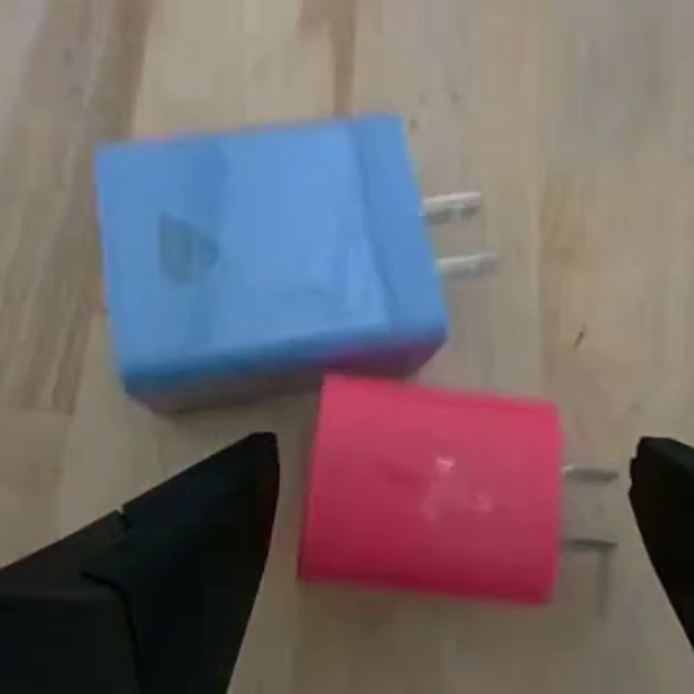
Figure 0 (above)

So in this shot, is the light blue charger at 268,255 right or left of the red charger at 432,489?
left
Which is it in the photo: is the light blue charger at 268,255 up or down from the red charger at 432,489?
up
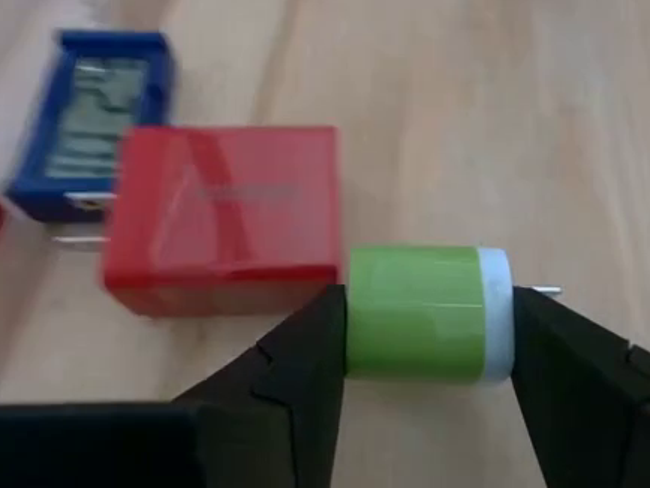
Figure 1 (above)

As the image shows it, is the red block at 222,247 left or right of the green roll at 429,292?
left
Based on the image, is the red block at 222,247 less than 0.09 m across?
Yes
